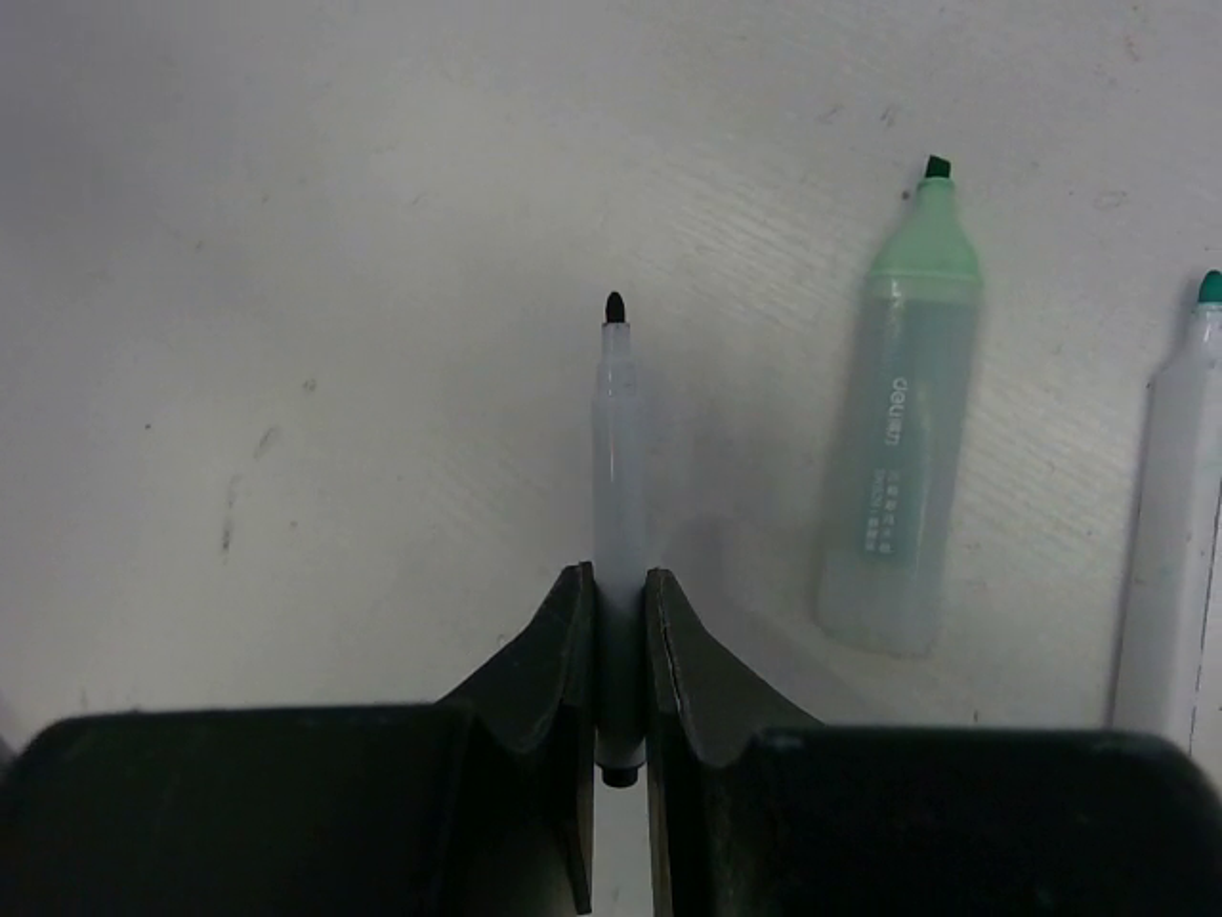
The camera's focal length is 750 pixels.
Straight-line distance, the uncapped pale green highlighter at pixel (x=900, y=459) to the thin white pen at pixel (x=613, y=432) in mm? A rough figure will do.
I'd say 66 mm.
How wide do my fingers need to spread to hold the uncapped pale green highlighter at pixel (x=900, y=459) in mm? A rough figure will do.
About 24 mm.
The length of the uncapped pale green highlighter at pixel (x=900, y=459) is what in mm? A rough figure will do.
close to 105 mm
Camera distance of the uncapped pale green highlighter at pixel (x=900, y=459) in mm? A rough figure will do.
I'd estimate 152 mm.
